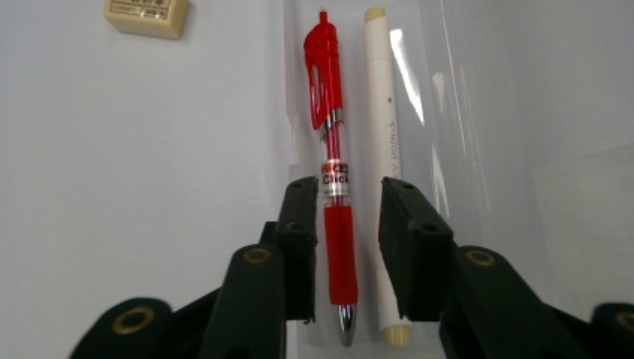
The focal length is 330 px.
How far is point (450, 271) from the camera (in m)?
0.069
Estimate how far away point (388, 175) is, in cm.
13.4
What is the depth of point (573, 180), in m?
0.099
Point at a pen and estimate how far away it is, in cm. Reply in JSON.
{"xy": [320, 42], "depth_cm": 14.7}
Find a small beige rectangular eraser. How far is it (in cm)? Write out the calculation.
Position in the image: (153, 18)
Opposite edges: (106, 19), (184, 19)
Size in pixels = 184 - 106 = 78 px
Real size ≈ 3.5 cm
Depth = focal length * real size / size in pixels = 330 * 3.5 / 78 = 14.8 cm
